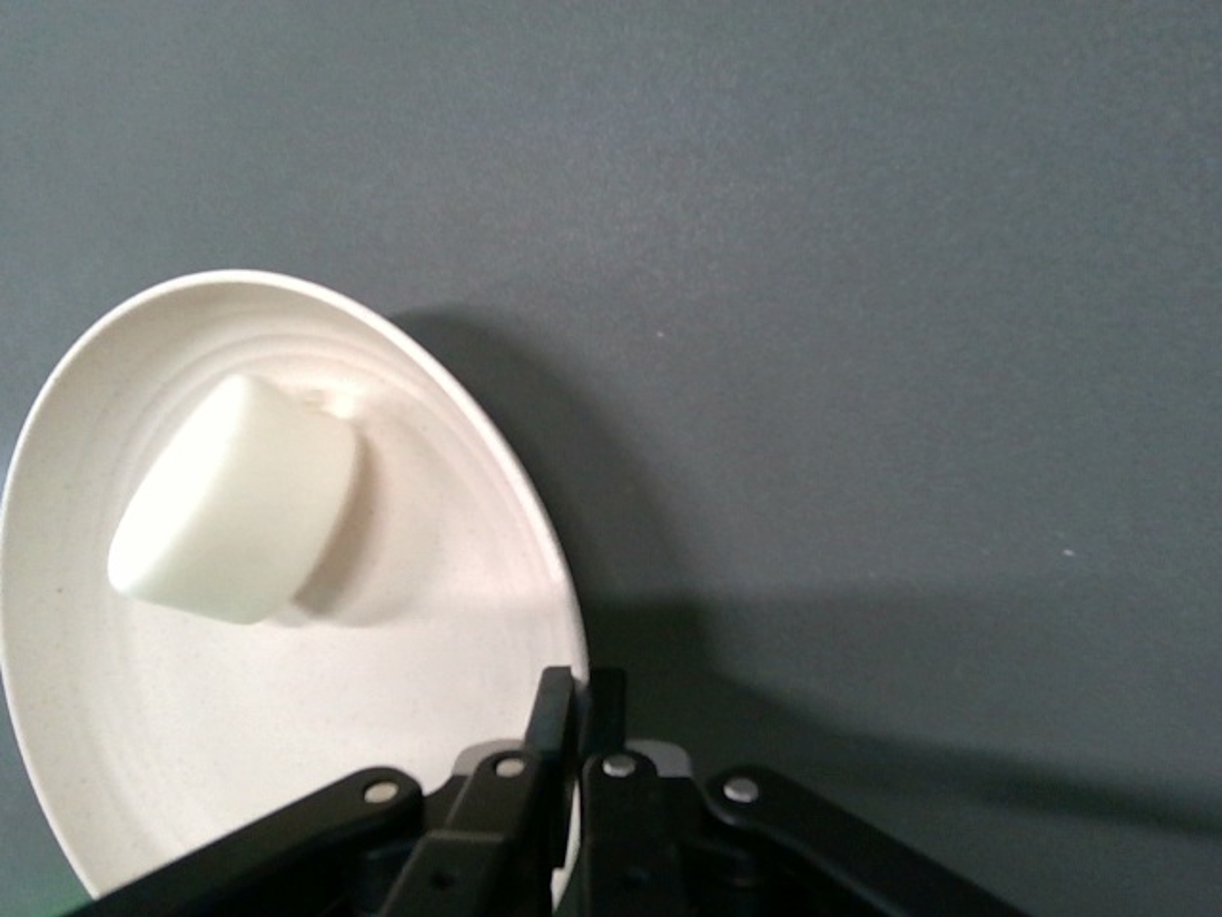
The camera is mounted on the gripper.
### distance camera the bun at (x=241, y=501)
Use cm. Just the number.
16.2

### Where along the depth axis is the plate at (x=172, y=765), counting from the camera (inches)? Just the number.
8.3

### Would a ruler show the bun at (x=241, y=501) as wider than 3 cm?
yes

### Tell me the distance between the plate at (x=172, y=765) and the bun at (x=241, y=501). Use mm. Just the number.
103

